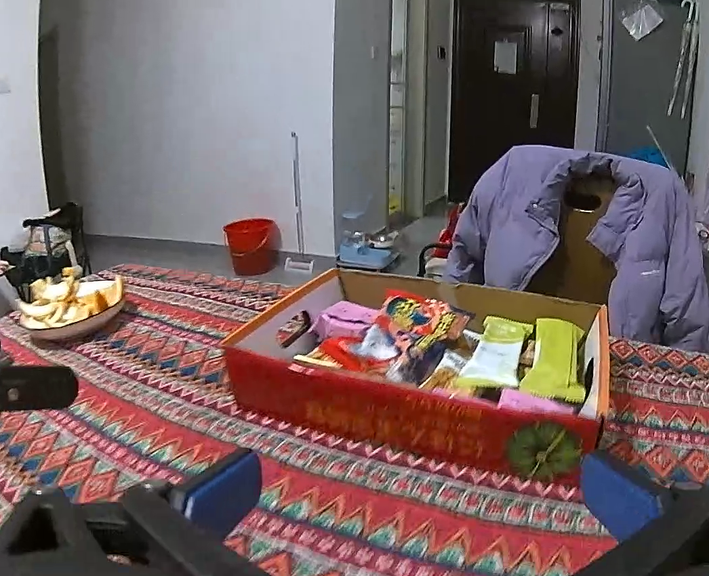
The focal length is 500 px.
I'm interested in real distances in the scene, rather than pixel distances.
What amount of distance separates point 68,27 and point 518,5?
3997 millimetres

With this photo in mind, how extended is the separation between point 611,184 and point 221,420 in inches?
39.51

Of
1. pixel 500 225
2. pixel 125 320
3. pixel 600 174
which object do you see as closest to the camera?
pixel 125 320

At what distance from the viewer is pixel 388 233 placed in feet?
11.619

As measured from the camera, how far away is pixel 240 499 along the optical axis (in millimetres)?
115

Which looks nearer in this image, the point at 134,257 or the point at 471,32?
the point at 134,257

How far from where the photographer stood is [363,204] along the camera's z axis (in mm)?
3317

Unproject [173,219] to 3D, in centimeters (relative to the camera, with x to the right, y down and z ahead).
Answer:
(-133.8, -52.0, 354.1)

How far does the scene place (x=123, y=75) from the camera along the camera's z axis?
3312 mm

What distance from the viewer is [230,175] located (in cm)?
318.5

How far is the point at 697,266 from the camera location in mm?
961

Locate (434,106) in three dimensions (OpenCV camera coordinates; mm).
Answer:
(688, -1663, 4358)

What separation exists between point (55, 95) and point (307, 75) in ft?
8.918

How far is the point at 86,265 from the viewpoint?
233.5 cm

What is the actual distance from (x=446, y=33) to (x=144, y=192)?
9.872 feet

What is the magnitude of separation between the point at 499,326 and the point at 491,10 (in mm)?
4552

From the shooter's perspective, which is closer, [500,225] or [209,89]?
[500,225]

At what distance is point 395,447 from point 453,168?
4.646 m

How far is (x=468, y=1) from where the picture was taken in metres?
4.138

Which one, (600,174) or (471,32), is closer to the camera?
(600,174)

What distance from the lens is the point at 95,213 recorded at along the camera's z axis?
155.34 inches

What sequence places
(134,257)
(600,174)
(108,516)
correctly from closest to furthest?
(108,516)
(600,174)
(134,257)

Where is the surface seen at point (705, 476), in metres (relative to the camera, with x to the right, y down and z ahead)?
(0.290, 0.153, 0.324)
